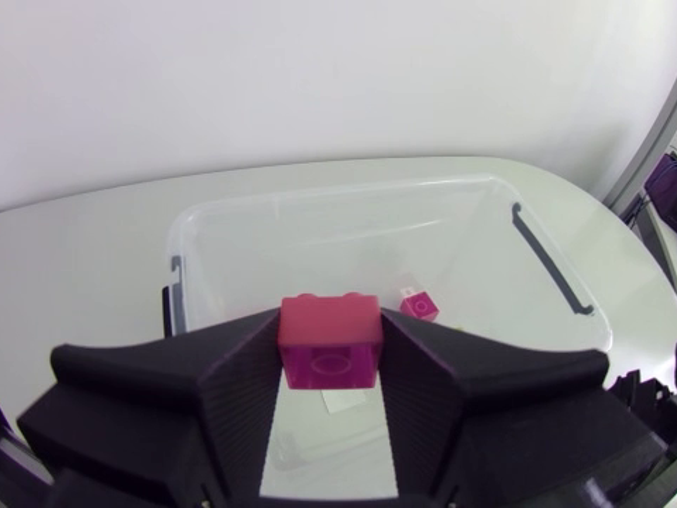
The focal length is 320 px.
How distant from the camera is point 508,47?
43.9cm

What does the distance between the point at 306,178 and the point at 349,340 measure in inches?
16.73

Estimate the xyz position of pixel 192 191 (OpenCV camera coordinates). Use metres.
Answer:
(-0.217, -0.091, 0.433)

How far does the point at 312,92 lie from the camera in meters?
0.426

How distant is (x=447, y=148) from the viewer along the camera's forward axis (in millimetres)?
612

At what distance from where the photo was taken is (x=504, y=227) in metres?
0.269

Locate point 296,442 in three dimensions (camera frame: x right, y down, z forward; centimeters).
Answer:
(-3.7, 17.8, 26.2)

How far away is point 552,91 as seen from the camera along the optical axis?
55.8 cm

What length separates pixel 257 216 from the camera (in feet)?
0.660

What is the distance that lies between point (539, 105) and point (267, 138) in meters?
0.621

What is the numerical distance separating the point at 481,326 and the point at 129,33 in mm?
579

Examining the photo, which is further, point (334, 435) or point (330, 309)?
point (334, 435)

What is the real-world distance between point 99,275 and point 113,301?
4.7 cm

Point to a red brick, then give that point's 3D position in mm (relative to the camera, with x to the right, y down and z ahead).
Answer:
(332, 339), at (-2, 26, 96)

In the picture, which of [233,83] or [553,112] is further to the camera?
[553,112]

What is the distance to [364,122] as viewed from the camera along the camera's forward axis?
1.643 feet

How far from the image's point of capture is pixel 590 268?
0.484 m

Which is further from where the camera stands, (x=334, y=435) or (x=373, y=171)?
(x=373, y=171)
